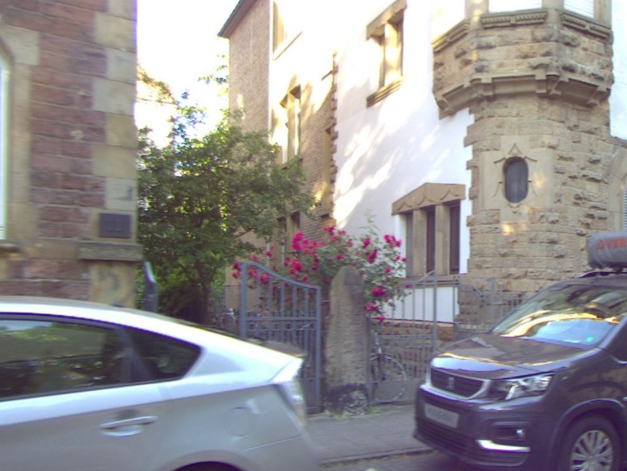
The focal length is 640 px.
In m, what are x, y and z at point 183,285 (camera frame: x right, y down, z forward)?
(-3.15, 1.25, 16.79)

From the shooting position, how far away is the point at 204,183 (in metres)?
16.0

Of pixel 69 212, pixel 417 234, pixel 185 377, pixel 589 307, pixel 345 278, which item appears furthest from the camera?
pixel 417 234

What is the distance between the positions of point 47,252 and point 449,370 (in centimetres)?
422

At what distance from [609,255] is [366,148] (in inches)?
323

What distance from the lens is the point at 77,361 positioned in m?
4.79

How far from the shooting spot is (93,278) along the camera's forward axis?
7128 millimetres

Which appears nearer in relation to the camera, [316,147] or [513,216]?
[513,216]

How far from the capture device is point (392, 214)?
12.5 metres

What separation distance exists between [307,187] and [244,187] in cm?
177

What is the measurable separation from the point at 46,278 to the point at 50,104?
165cm

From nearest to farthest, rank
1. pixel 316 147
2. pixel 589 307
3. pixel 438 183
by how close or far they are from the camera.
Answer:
pixel 589 307, pixel 438 183, pixel 316 147

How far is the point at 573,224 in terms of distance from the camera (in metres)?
9.54

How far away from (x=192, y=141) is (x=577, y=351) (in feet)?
41.5

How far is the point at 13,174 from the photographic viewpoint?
694cm

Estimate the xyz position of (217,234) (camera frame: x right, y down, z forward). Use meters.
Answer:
(-2.17, 0.01, 15.62)

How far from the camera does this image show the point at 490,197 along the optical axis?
379 inches

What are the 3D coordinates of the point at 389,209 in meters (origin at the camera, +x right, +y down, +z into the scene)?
(1.51, -0.49, 12.53)

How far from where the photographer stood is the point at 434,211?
36.0ft

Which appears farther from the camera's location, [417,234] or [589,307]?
[417,234]

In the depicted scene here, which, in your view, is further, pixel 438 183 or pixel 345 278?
pixel 438 183

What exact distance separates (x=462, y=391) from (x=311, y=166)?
13.6 m

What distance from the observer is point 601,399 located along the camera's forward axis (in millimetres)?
4609
